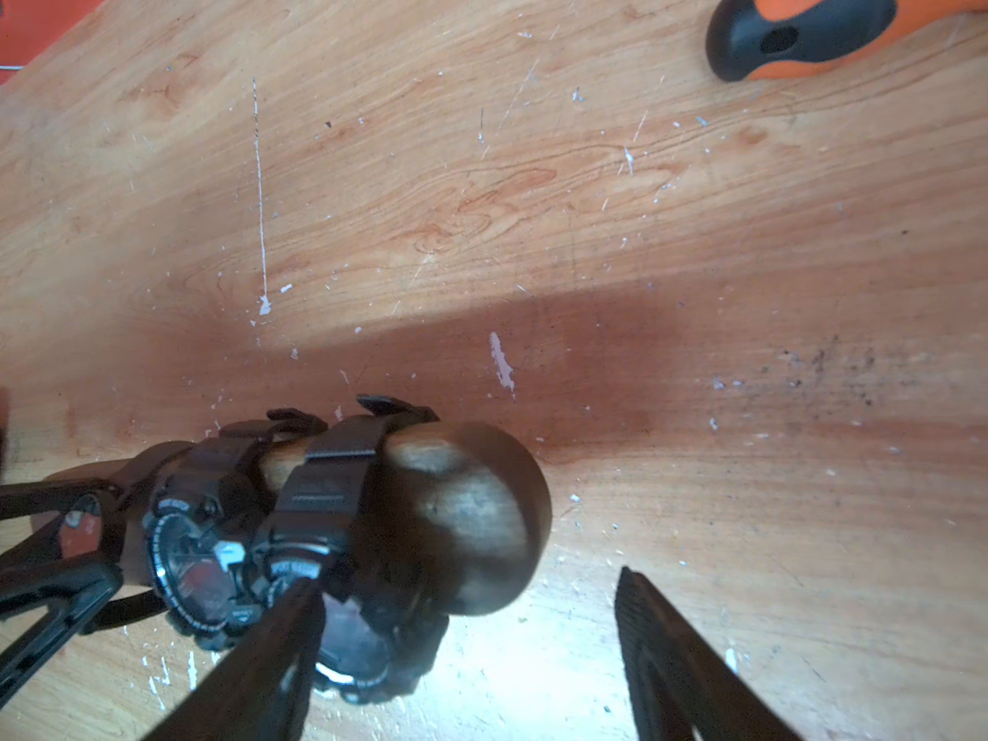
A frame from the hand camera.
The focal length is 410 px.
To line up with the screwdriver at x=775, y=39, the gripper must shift right.
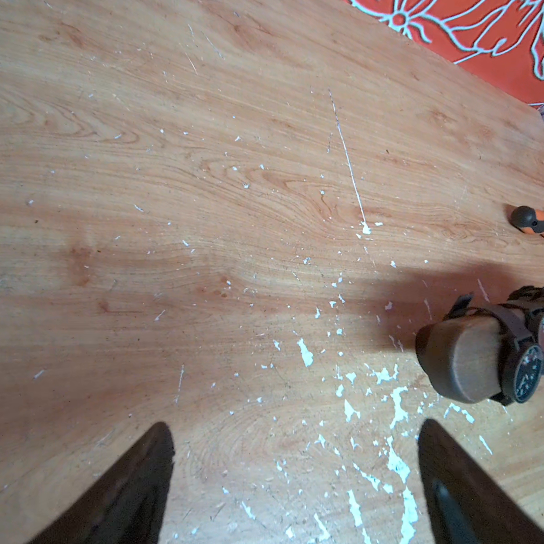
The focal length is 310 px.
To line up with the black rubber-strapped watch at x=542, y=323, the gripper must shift right.
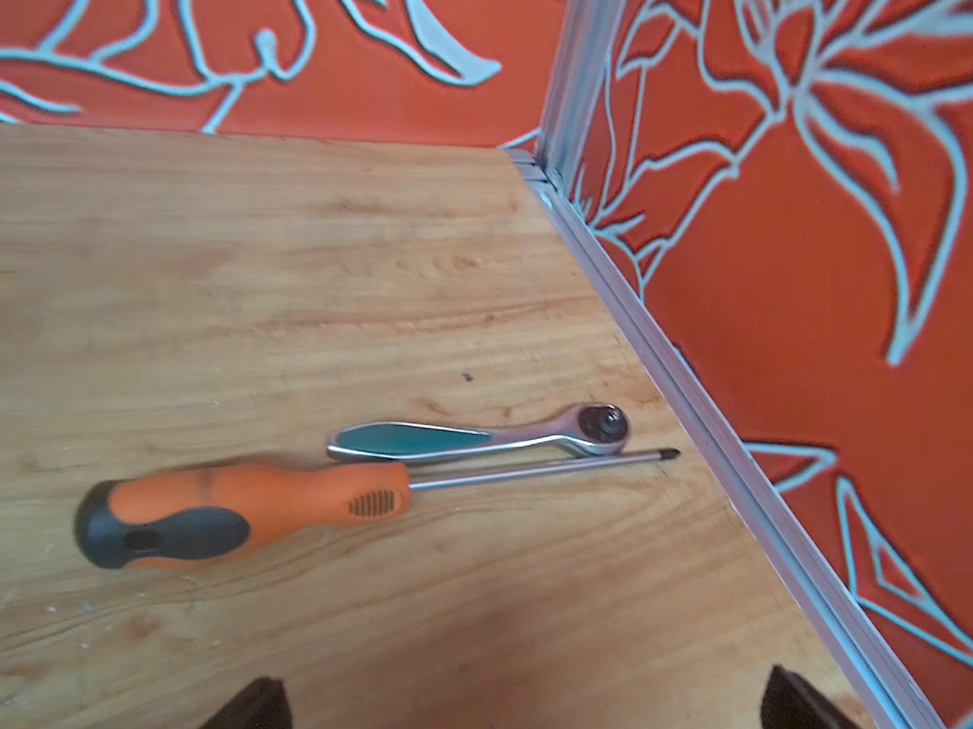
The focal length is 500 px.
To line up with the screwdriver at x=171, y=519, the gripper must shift left.
